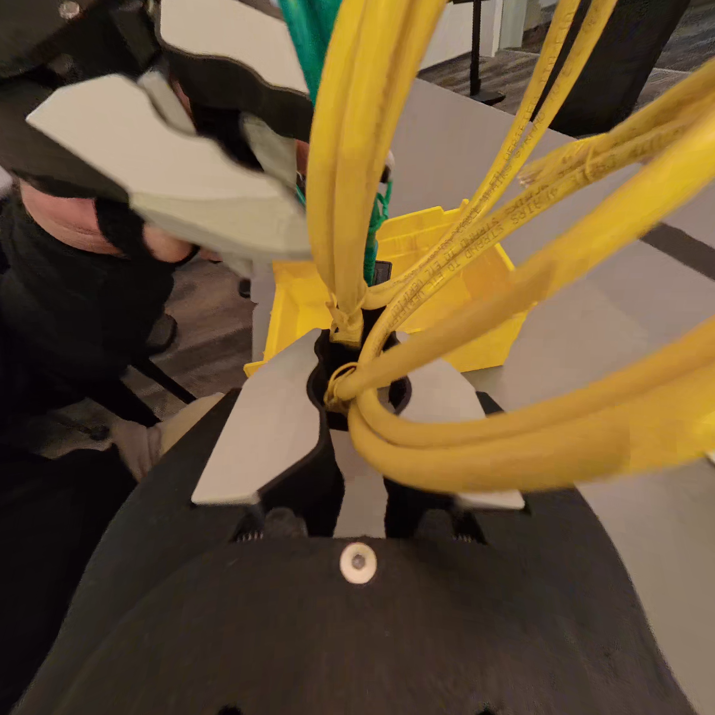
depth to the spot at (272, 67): 0.090 metres
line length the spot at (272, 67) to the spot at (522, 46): 5.589 metres
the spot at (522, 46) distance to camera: 3.697 metres
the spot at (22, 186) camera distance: 0.132 metres
